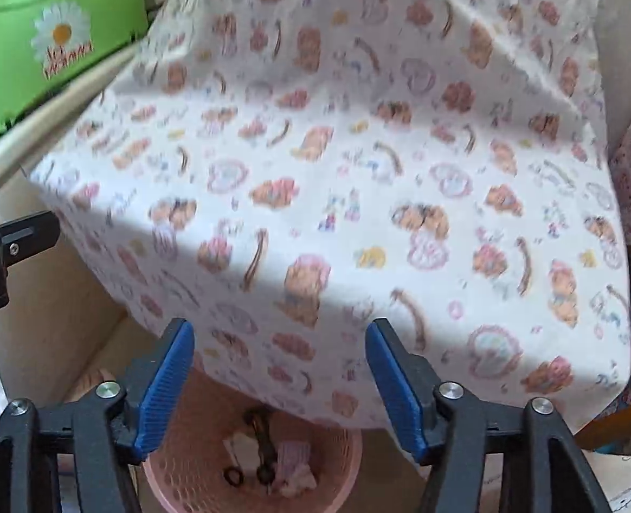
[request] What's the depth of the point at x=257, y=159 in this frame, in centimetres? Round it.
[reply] About 24 cm
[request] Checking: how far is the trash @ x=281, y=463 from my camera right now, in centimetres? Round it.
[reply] About 45 cm
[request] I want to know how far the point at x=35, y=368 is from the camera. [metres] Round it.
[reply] About 0.42 m
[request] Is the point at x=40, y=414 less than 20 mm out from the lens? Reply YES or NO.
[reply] NO
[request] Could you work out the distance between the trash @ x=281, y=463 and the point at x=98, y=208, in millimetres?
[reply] About 443 mm
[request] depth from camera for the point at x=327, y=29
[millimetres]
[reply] About 260 mm
